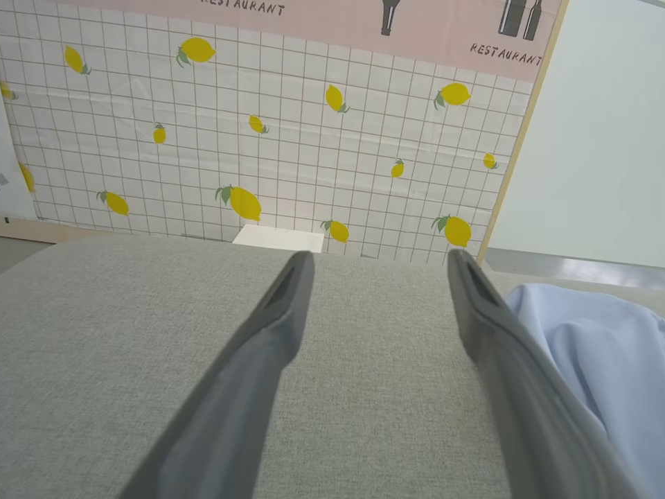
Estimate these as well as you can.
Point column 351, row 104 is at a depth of 31.2 in.
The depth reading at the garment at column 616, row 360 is 8.1 in.
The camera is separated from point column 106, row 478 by 7.6 in.
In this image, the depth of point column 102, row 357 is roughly 10.4 in.
